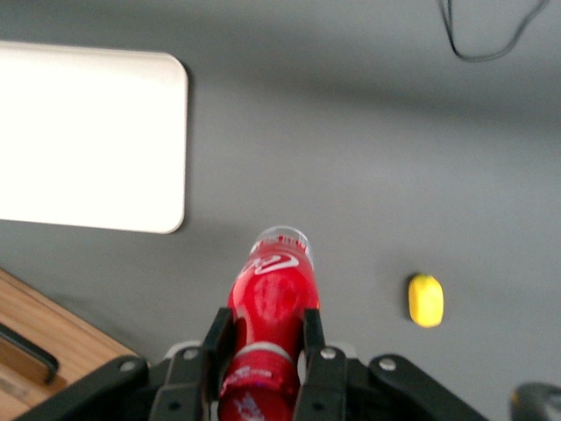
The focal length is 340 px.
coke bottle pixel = (273, 294)
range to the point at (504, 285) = 55.2 cm.
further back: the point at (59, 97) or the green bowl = Can't see any green bowl.
